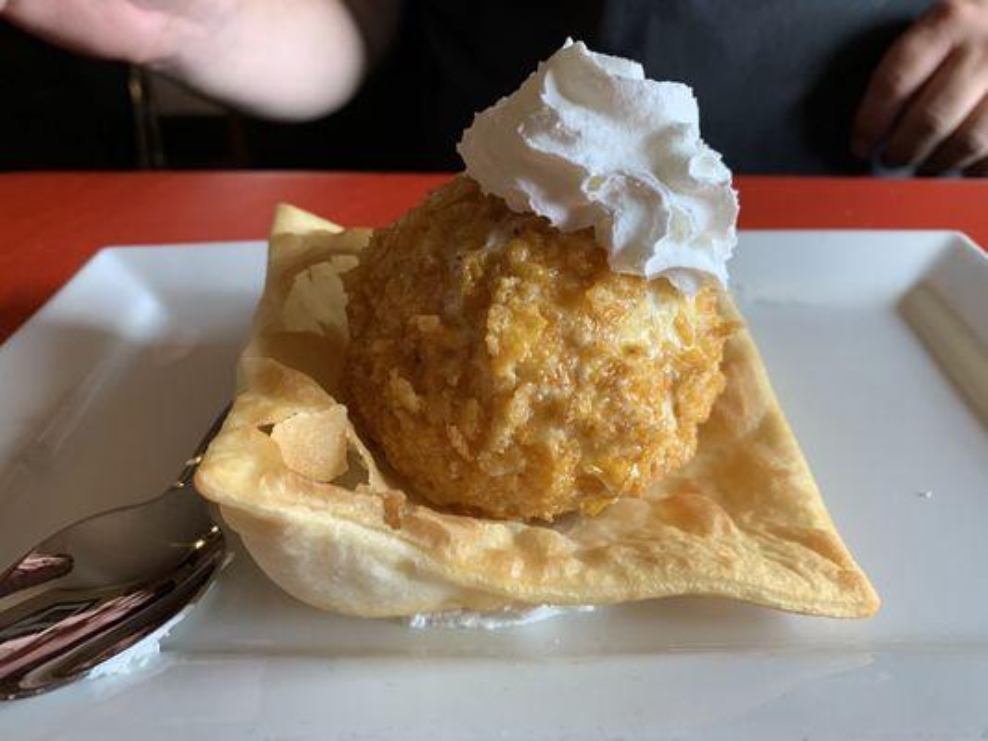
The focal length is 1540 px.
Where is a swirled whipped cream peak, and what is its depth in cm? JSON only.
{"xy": [610, 163], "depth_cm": 33.3}
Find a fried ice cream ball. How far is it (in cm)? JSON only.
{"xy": [523, 362], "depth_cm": 31.9}
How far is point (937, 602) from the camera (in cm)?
32.7
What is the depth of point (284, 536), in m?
0.299
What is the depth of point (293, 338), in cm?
36.4
